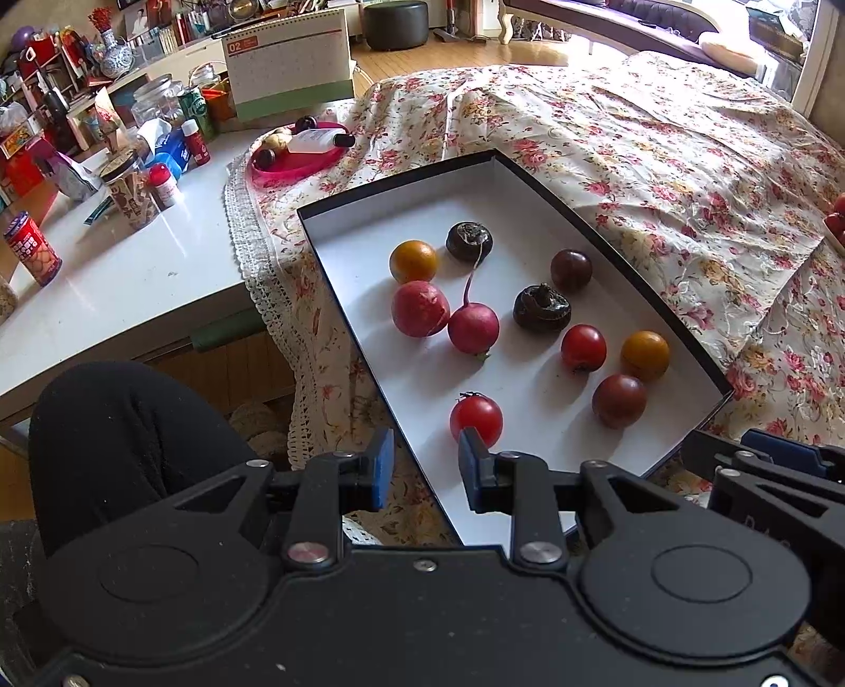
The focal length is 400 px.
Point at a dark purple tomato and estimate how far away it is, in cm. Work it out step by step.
Location: (571, 269)
Edge pixels: (566, 248), (576, 292)
Apparent span = √((576 − 566)² + (292 − 248)²) = 45 px
True span ≈ 3.6 cm
Depth = focal length × true span ÷ apparent span = 400 × 3.6 ÷ 45 = 32.0 cm
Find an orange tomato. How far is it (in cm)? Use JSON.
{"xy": [644, 355], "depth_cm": 24.7}
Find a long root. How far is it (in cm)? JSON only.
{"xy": [473, 327], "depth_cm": 26.4}
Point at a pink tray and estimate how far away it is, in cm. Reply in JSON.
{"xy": [301, 161], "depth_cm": 58.5}
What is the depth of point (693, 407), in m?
0.238
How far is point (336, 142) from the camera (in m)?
0.571
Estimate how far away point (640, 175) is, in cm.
35.0
